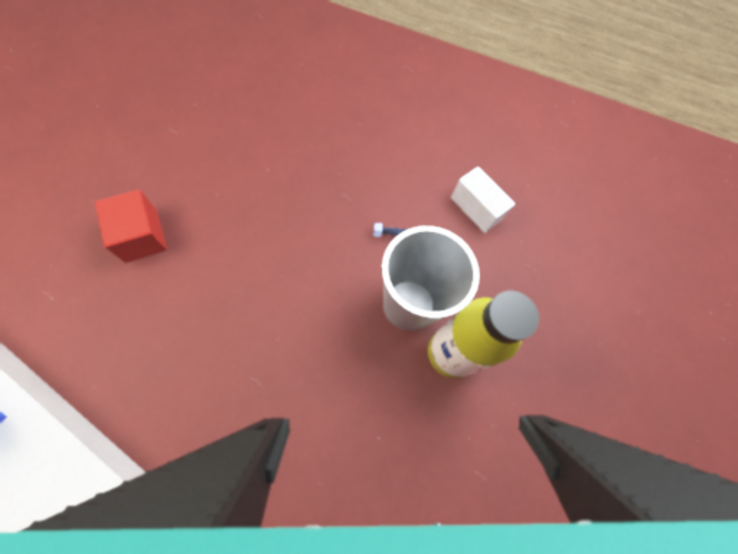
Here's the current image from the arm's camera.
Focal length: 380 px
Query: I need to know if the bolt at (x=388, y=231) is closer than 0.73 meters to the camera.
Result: Yes.
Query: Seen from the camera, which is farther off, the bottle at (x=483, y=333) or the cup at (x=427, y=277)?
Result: The cup.
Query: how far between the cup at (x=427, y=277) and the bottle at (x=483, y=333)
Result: Around 0.113 meters.
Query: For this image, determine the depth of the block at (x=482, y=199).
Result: Around 0.370 meters.
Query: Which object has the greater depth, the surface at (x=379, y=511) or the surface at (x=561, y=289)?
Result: The surface at (x=561, y=289).
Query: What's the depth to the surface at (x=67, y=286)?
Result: Around 0.341 meters.
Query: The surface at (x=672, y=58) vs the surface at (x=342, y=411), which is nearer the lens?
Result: The surface at (x=342, y=411).
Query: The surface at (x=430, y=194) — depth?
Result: Around 0.407 meters.
